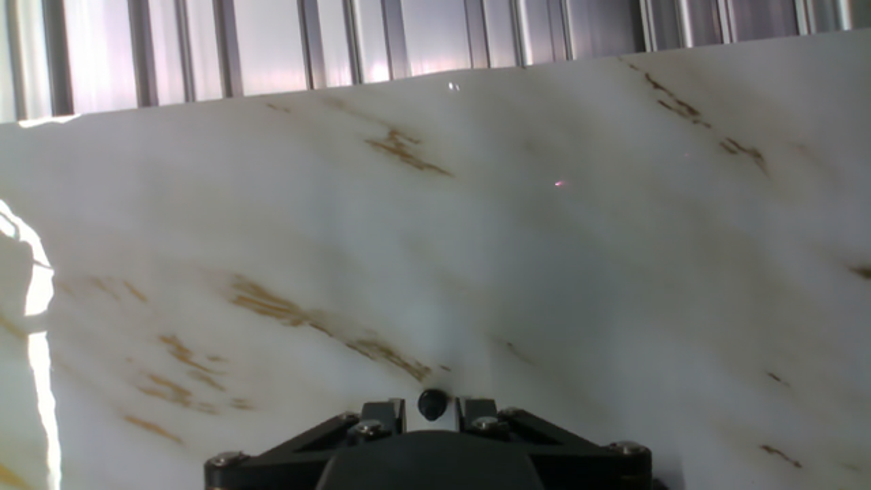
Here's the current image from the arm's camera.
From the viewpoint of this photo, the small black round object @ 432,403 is 28.5 centimeters away.
